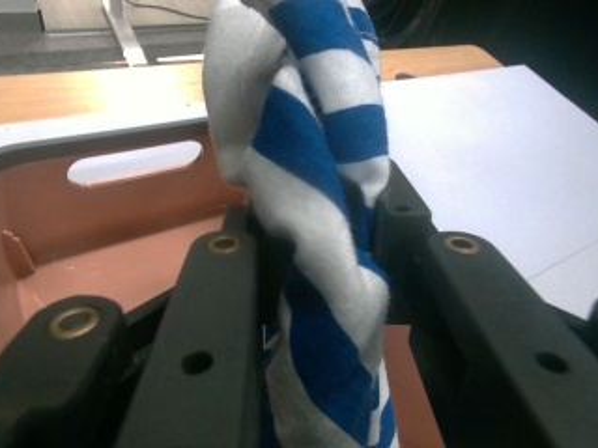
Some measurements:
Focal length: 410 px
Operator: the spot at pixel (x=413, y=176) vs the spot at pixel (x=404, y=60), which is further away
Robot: spot at pixel (x=404, y=60)
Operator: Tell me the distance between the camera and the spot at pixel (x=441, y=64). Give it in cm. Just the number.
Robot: 67.5
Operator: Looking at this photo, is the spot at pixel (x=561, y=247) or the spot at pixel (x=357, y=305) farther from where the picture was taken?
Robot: spot at pixel (x=561, y=247)
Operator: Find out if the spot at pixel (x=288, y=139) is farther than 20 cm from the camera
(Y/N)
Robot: N
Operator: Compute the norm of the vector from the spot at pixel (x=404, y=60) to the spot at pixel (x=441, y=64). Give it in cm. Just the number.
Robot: 7.6
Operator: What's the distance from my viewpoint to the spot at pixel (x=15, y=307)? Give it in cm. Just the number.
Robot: 23.7
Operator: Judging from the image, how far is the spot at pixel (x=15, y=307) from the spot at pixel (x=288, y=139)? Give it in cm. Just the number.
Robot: 24.1
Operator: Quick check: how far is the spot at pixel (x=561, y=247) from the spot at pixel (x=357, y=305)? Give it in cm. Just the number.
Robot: 42.6
